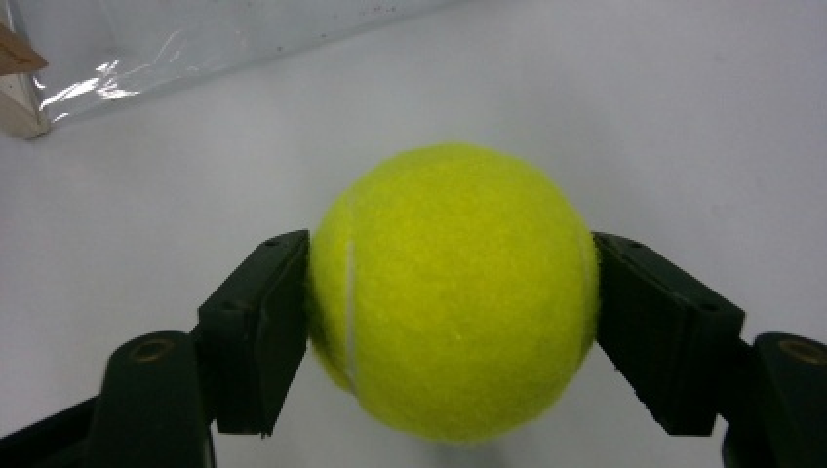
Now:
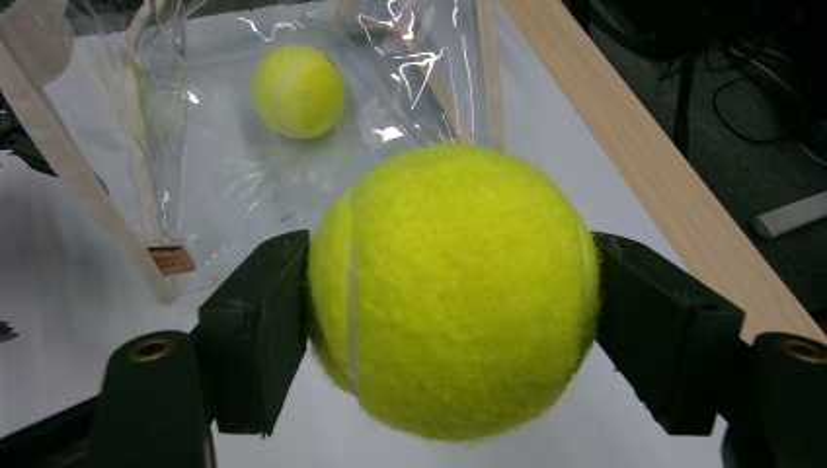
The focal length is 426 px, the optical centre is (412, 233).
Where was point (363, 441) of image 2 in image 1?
hidden
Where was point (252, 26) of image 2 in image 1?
out of view
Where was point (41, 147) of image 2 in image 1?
moved
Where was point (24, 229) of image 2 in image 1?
out of view
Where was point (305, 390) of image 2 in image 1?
hidden
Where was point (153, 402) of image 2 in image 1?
on the gripper
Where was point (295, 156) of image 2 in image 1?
out of view
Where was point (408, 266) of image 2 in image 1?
moved
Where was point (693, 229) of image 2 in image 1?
out of view
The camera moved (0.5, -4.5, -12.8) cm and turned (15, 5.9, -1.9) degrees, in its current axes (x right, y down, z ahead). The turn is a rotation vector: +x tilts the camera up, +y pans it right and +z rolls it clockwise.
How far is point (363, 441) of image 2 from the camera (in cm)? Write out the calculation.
In image 1: hidden, so can't triangulate
Depth by eye ≈ 25.3 cm
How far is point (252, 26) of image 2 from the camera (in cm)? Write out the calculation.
In image 1: out of view, so can't triangulate
Depth by eye ≈ 37.6 cm
